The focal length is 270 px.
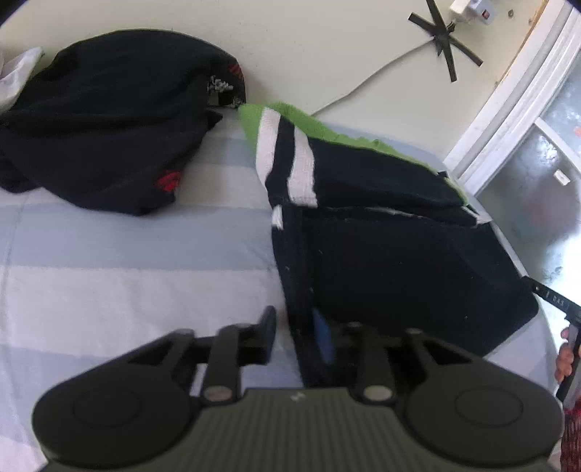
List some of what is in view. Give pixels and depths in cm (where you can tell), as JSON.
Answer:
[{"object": "navy garment", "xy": [392, 268]}, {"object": "striped bedsheet", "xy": [127, 276], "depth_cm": 15.5}]

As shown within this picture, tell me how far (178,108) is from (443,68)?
49.9 cm

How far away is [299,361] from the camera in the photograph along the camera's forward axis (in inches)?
6.18

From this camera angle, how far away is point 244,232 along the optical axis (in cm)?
21.3

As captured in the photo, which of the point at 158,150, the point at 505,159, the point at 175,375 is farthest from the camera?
the point at 505,159

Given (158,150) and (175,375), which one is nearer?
(175,375)

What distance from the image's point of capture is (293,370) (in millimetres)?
158

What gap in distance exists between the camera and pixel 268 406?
0.05 metres

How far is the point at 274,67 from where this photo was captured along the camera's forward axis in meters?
0.35

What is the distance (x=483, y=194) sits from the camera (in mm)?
562

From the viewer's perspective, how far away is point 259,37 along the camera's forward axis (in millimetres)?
304

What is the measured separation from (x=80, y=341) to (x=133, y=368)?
0.10 meters

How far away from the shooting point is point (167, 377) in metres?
0.06

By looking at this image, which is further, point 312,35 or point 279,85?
point 279,85

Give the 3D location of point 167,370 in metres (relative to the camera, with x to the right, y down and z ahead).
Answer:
(-0.036, 0.034, 0.065)

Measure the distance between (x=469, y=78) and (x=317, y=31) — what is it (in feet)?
1.23

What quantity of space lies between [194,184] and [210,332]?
13.5cm

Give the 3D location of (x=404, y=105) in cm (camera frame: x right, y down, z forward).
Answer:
(22.2, -29.2, 46.0)
